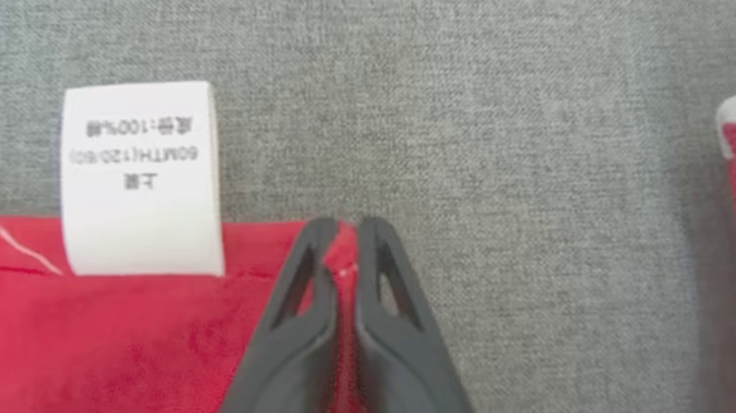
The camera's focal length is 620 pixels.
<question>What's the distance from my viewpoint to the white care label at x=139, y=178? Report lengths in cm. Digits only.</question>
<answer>10.0</answer>
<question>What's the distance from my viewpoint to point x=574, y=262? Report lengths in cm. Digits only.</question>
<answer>12.9</answer>
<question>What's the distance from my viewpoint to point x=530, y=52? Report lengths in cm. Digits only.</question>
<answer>13.8</answer>
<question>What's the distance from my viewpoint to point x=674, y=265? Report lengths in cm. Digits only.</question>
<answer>13.0</answer>
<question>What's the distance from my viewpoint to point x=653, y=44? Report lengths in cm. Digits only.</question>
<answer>14.0</answer>
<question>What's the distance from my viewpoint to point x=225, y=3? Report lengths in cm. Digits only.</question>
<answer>13.8</answer>
